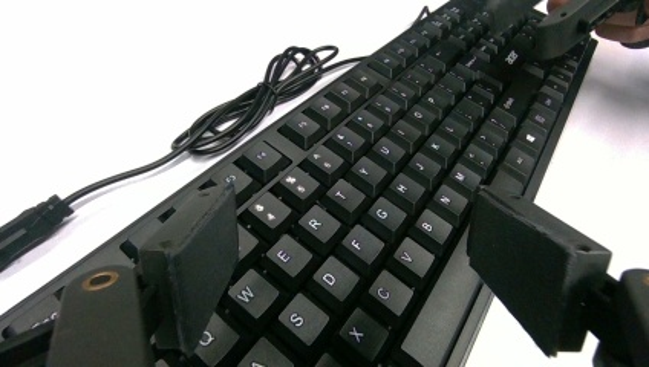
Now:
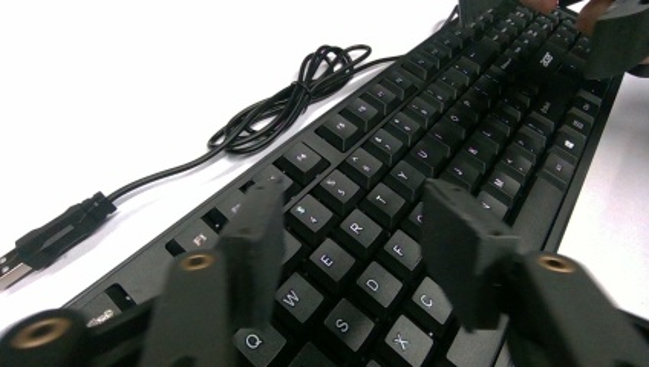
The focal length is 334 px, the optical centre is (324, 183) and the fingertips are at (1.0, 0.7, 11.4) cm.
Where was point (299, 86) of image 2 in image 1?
[265, 87]
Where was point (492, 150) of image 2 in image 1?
[454, 145]
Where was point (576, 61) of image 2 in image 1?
[539, 59]
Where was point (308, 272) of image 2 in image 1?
[265, 268]
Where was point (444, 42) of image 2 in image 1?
[411, 41]
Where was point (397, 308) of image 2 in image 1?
[353, 301]
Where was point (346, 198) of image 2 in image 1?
[305, 194]
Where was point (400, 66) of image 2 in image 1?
[366, 65]
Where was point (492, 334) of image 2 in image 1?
[448, 322]
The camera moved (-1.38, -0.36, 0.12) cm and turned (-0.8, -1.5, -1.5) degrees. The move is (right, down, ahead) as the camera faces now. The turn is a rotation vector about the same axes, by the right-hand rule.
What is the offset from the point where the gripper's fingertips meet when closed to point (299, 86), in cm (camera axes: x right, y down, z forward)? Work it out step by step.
Match in image 1: (265, 87)
Lens distortion: small
With the camera's turn undone = (265, 87) rotated by (0.8, 1.5, 1.5) degrees = (276, 81)
Shift in x = 276 − 299 = -23 px
Pixels from centre = 276 − 324 = -48 px
Depth = (focal length × move right − pixels from centre × move ahead) ÷ shift = (334 × (-1.38) − (-48) × 0.12) ÷ (-23) = (-460.92 − (-5.76)) ÷ (-23) = -455.16 ÷ (-23) = 19.8 cm
Right of the camera = (x − centre x) × depth ÷ focal length = (299 − 324) × 19.8 ÷ 334 = -1.5 cm
Down from the camera = (y − centre y) × depth ÷ focal length = (86 − 183) × 19.8 ÷ 334 = -5.8 cm
From the fingertips = (right, down, depth) − fingertips = (-1.5, -5.8, 19.8) − (1.0, 0.7, 11.4) = (-2.5, -6.5, 8.4) cm
Between the fingers? no
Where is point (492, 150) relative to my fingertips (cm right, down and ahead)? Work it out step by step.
Match in image 1: (454, 145)
Lens distortion: small
With the camera's turn undone = (454, 145) rotated by (0.8, 1.5, 1.5) degrees = (465, 143)
Shift in x = 465 − 492 = -27 px
Pixels from centre = 465 − 324 = 141 px
Depth = (focal length × move right − pixels from centre × move ahead) ÷ shift = (334 × (-1.38) − 141 × 0.12) ÷ (-27) = (-460.92 − 16.92) ÷ (-27) = -477.84 ÷ (-27) = 17.7 cm
Right of the camera = (x − centre x) × depth ÷ focal length = (492 − 324) × 17.7 ÷ 334 = 8.9 cm
Down from the camera = (y − centre y) × depth ÷ focal length = (150 − 183) × 17.7 ÷ 334 = -1.7 cm
From the fingertips = (right, down, depth) − fingertips = (8.9, -1.7, 17.7) − (1.0, 0.7, 11.4) = (7.9, -2.4, 6.3) cm
Between the fingers? no
